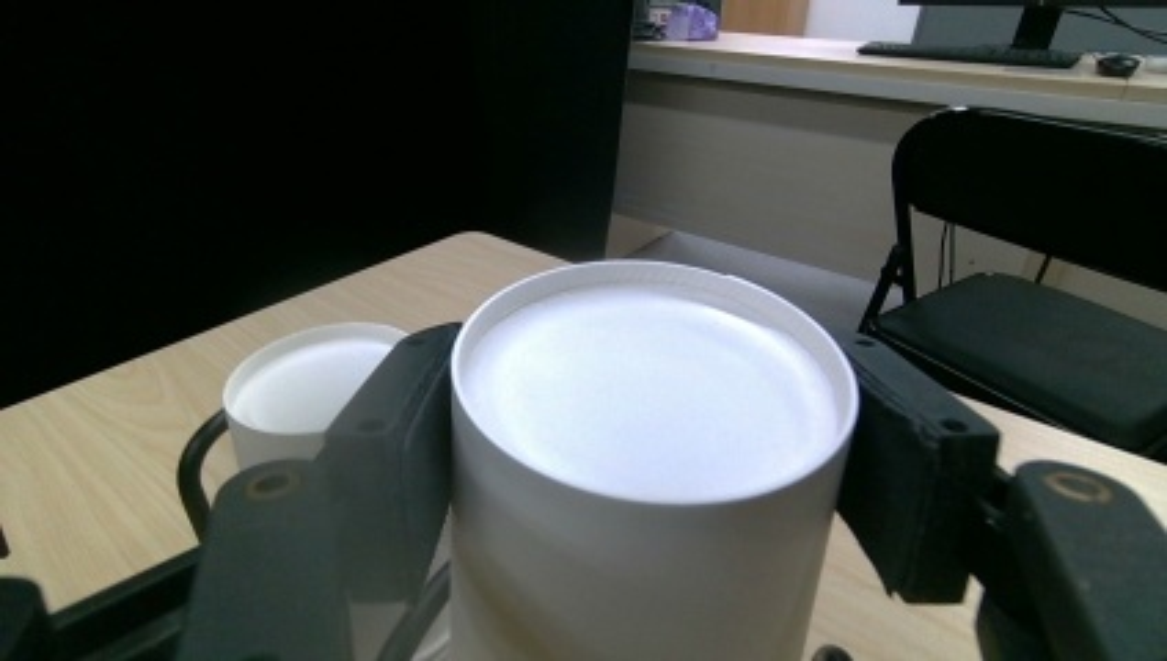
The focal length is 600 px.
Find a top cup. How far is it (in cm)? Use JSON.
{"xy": [648, 414], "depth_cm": 8.2}
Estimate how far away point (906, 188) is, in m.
0.89
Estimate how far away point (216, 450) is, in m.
0.36
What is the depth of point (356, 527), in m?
0.07
